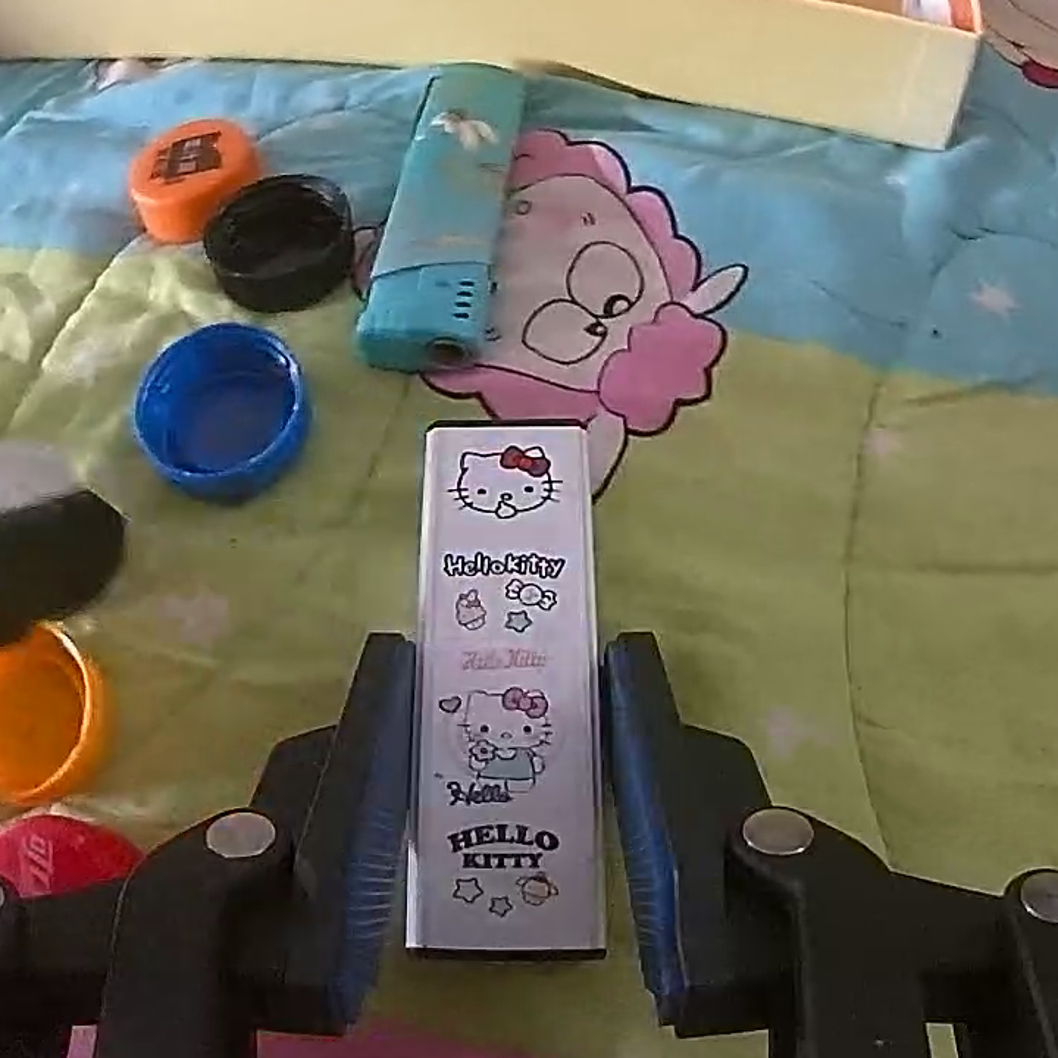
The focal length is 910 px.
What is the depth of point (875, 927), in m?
0.064
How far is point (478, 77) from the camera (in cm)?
19.6
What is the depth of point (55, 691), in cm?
12.9
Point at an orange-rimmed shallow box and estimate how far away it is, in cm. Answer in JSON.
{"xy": [692, 40], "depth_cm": 18.7}
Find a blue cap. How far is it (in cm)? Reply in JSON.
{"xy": [219, 404], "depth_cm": 15.7}
